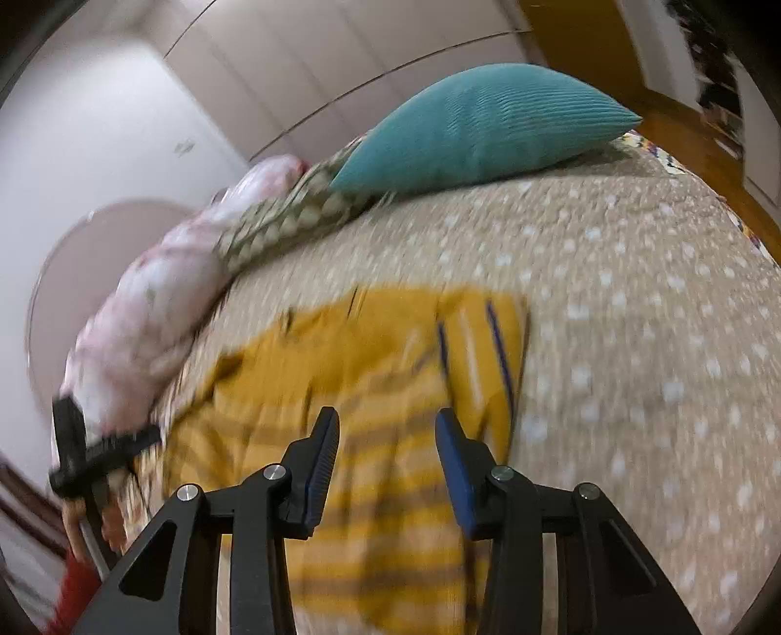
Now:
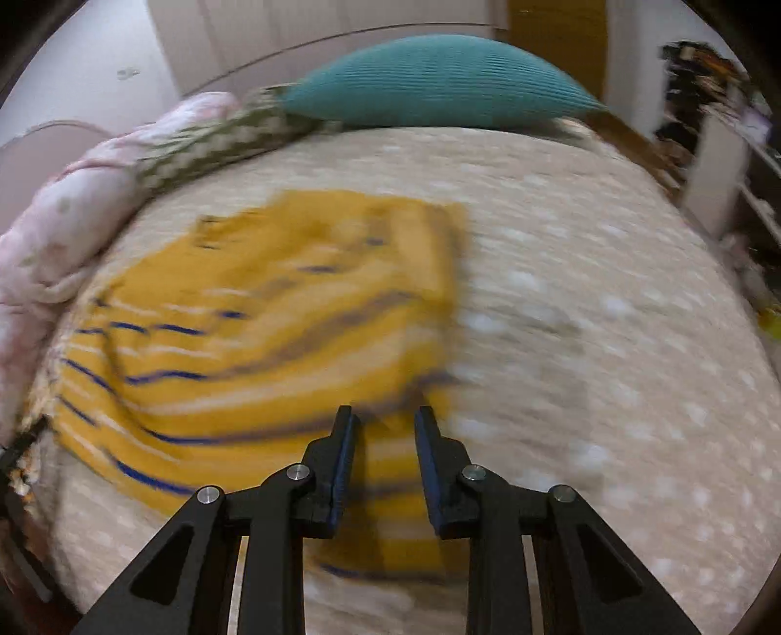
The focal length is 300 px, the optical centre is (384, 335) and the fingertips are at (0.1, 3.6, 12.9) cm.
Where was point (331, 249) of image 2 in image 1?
[400, 365]
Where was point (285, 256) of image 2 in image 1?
[362, 369]
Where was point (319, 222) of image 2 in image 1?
[388, 333]
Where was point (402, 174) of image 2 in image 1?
[462, 250]
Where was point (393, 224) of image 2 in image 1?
[455, 328]
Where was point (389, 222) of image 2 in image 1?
[451, 326]
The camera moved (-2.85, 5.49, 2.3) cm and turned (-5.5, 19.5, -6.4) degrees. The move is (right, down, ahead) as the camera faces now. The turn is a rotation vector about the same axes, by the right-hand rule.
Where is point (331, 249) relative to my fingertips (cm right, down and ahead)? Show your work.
In image 1: (400, 365)
Lens distortion: small
Corrected for the turn = (400, 365) rotated by (5.5, -19.5, 6.4) degrees = (294, 332)
Parallax in y = 332 - 249 = 83 px
Pixels from centre = 332 - 335 = -3 px
Depth = (focal length · move down - pixels from centre · move ahead) / parallax = (300 · 5.49 - (-3) · 2.3) / 83 = (1647 - (-6.9)) / 83 = 1653.9 / 83 = 19.9 cm
Right of the camera ≈ -3.7 cm
Down from the camera ≈ -6.0 cm
Offset = (right, down, depth) - fingertips = (-3.7, -6.0, 19.9) - (0.1, 3.6, 12.9) = (-3.8, -9.6, 7.0) cm
Between the fingers? no
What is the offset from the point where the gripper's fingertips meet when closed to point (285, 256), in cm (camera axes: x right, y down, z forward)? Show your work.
In image 1: (362, 369)
Lens distortion: small
Corrected for the turn = (362, 369) rotated by (5.5, -19.5, 6.4) degrees = (251, 333)
Parallax in y = 333 - 256 = 77 px
Pixels from centre = 333 - 335 = -2 px
Depth = (focal length · move down - pixels from centre · move ahead) / parallax = (300 · 5.49 - (-2) · 2.3) / 77 = (1647 - (-4.6)) / 77 = 1651.6 / 77 = 21.4 cm
Right of the camera ≈ -7.5 cm
Down from the camera ≈ -6.1 cm
Offset = (right, down, depth) - fingertips = (-7.5, -6.1, 21.4) - (0.1, 3.6, 12.9) = (-7.6, -9.7, 8.5) cm
Between the fingers? no
